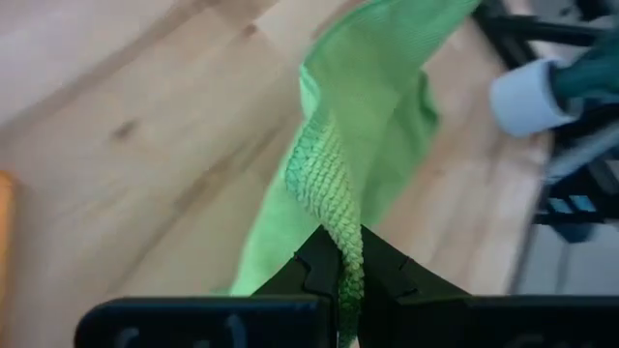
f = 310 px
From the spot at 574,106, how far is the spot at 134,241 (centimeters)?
approx. 55.7 centimeters

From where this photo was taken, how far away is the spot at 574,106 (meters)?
approx. 0.435 meters

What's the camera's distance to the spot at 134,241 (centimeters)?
approx. 22.0 centimeters

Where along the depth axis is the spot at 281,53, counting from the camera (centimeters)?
approx. 30.6 centimeters

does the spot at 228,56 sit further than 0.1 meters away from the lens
yes

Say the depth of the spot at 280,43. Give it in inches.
approx. 12.1 inches

